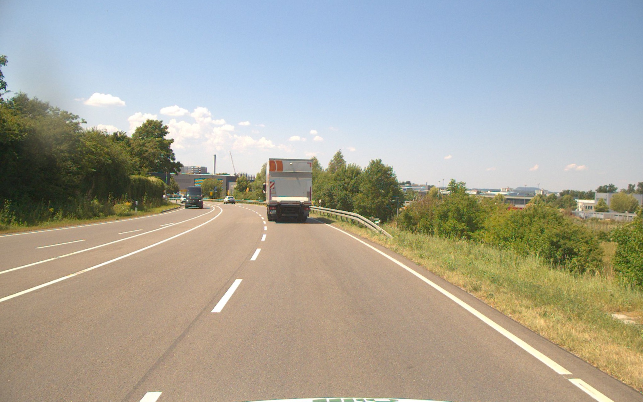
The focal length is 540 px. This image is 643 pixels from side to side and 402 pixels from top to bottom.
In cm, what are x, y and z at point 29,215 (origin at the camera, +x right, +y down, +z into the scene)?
(-1624, 93, 2955)

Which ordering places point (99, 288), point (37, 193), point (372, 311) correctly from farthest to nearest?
point (37, 193)
point (99, 288)
point (372, 311)

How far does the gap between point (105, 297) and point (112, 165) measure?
132 ft

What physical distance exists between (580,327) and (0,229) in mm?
23888

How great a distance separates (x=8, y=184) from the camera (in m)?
30.1

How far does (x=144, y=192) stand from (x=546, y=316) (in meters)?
54.9

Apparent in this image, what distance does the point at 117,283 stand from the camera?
32.2ft

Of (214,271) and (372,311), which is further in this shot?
(214,271)

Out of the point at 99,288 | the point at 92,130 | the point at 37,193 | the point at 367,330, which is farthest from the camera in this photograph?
the point at 92,130

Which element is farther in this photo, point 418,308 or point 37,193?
point 37,193

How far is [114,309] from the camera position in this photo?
7.43m

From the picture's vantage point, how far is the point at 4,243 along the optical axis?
17.2 m

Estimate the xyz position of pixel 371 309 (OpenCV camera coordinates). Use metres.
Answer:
(0.64, 1.50, 7.67)

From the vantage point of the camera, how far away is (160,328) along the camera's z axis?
20.9 feet

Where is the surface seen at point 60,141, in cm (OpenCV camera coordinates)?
(-1750, -349, 3552)

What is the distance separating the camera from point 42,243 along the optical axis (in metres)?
17.6

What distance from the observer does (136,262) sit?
12.9 metres

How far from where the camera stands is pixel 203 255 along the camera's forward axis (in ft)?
47.3

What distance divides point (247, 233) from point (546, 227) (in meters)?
16.9

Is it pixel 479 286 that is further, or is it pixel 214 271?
pixel 214 271

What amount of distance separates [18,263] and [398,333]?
980 centimetres

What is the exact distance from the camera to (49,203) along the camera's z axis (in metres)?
33.9

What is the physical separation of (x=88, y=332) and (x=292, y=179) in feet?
81.5
